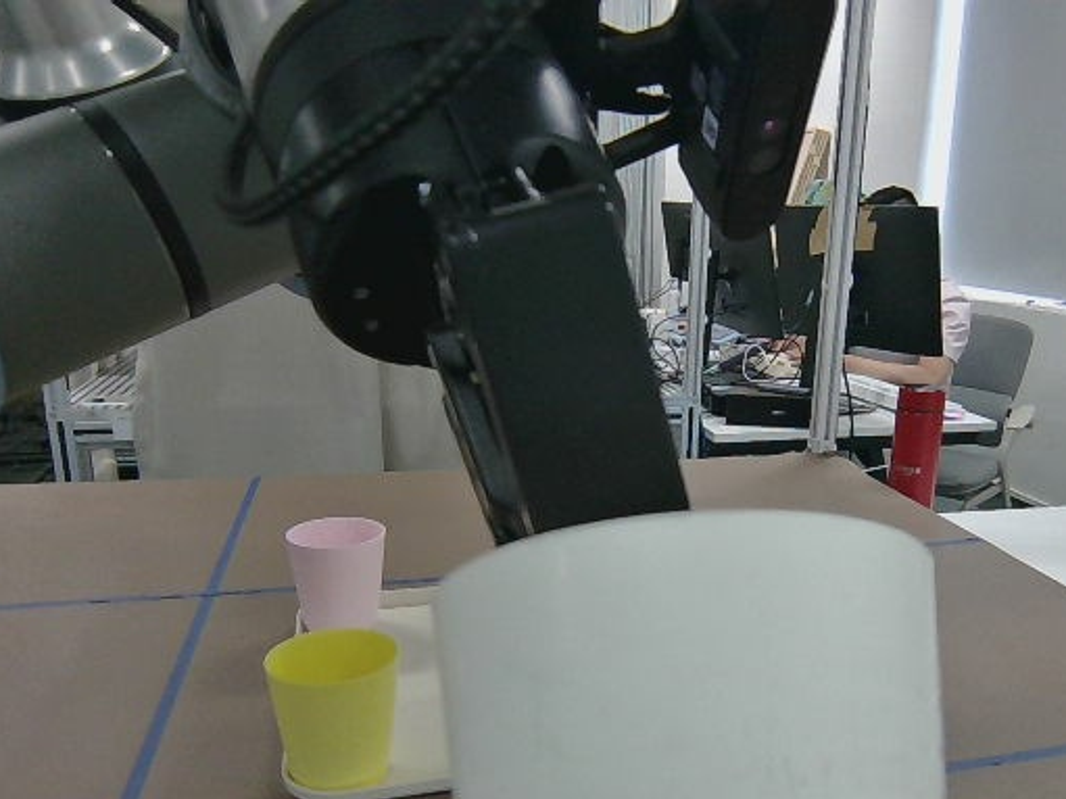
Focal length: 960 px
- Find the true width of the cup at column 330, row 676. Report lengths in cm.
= 6.8
